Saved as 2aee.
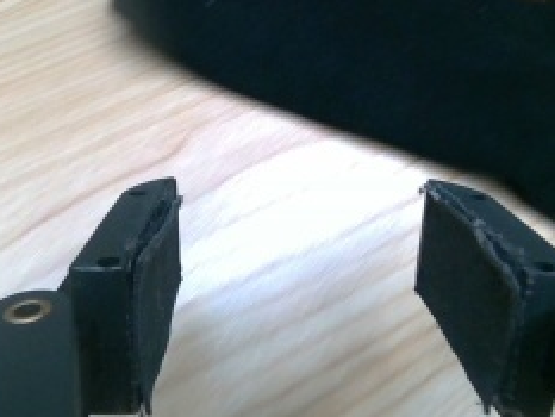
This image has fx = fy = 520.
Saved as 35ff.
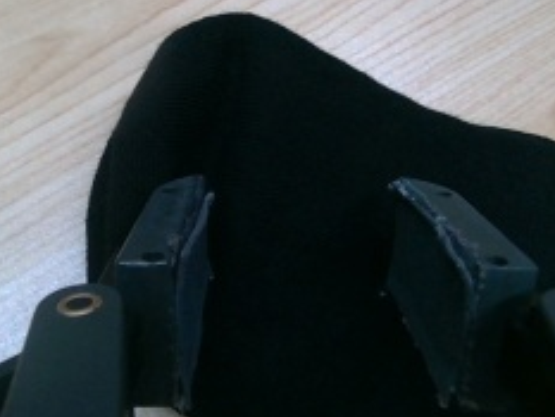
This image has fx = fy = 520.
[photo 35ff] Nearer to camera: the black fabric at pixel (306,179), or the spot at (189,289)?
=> The spot at (189,289)
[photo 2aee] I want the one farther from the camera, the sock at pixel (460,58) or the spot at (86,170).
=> The sock at pixel (460,58)
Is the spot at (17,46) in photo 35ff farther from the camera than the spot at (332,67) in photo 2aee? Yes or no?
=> No
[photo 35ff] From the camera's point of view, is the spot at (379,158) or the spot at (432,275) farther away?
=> The spot at (379,158)
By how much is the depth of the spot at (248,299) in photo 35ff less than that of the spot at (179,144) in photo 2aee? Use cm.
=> 4.9 centimeters
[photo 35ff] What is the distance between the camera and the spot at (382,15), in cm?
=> 15.2 centimeters
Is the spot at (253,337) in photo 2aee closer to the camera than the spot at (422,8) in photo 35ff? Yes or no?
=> Yes
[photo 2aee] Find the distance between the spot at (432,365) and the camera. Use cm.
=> 11.8 centimeters
